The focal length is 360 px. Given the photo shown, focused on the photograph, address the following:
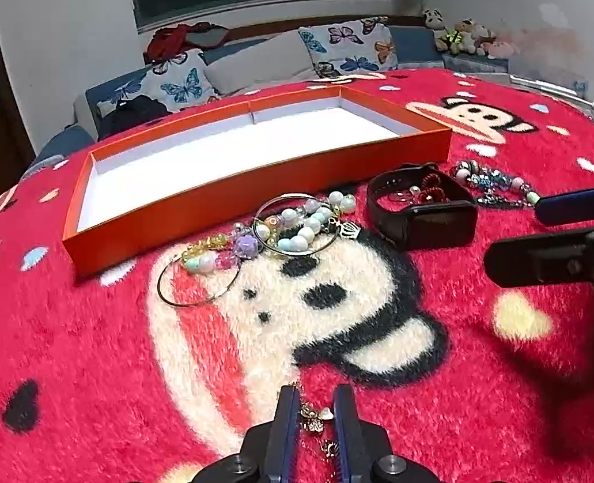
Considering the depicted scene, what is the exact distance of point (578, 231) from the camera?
94mm

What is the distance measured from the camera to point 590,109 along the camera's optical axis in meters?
0.51

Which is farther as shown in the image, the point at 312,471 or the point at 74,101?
the point at 74,101

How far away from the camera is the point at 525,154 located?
0.953 feet

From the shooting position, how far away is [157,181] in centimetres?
29.6

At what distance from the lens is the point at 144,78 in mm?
1559

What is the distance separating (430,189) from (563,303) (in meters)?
0.12

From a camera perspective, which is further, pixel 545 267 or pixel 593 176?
pixel 593 176

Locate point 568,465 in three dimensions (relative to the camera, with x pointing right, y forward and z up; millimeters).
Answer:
(97, 79, -75)

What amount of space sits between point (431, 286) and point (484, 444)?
81 mm

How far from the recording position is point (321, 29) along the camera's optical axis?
5.894 feet

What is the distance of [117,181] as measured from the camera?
31.5cm

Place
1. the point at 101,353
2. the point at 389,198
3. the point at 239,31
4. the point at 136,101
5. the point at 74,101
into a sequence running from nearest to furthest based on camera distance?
the point at 101,353, the point at 389,198, the point at 136,101, the point at 74,101, the point at 239,31

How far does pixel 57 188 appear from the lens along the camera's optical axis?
1.230 ft

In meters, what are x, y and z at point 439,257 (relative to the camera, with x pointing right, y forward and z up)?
(0.074, 0.176, -0.007)

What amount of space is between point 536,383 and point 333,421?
84 mm

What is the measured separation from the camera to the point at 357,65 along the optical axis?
1.87 m

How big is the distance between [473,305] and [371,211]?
78 mm

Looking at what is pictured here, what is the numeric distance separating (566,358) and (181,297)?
18.9 centimetres

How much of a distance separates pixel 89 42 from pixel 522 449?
2237 millimetres

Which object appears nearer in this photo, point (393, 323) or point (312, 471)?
point (312, 471)

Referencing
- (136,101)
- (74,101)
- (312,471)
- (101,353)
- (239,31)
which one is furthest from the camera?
(239,31)

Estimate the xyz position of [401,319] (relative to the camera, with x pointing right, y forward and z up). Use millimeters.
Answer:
(45, 146, -33)
